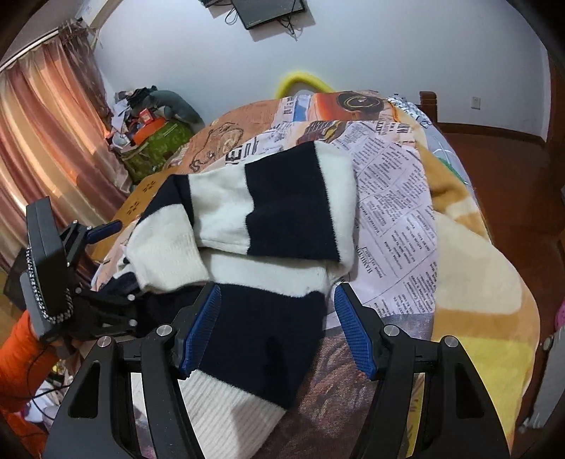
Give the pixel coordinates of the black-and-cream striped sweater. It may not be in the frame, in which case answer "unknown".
column 282, row 212
